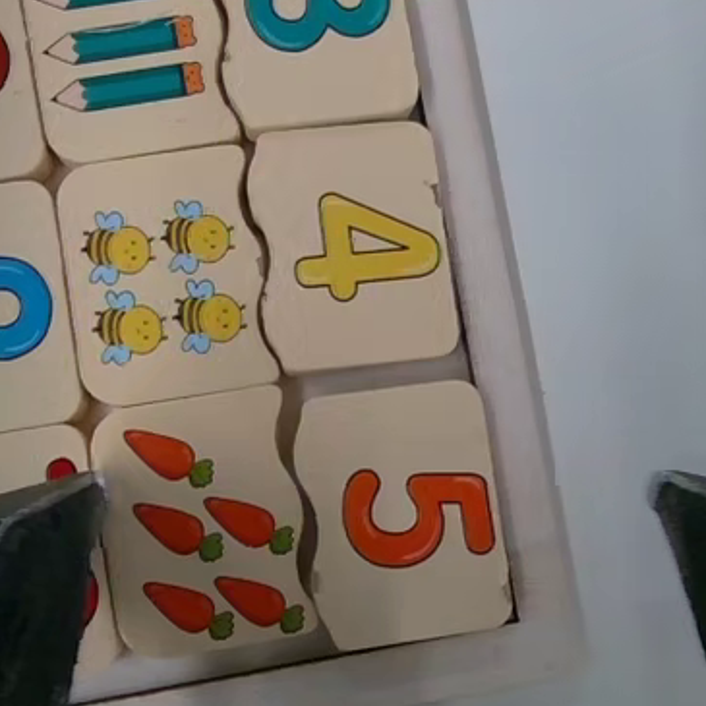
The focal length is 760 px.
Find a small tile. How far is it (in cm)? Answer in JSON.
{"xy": [391, 463], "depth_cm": 11.2}
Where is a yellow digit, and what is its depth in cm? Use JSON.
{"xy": [343, 269], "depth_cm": 11.1}
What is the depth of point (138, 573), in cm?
10.8
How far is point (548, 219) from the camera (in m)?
0.115
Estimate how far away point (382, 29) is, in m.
0.113
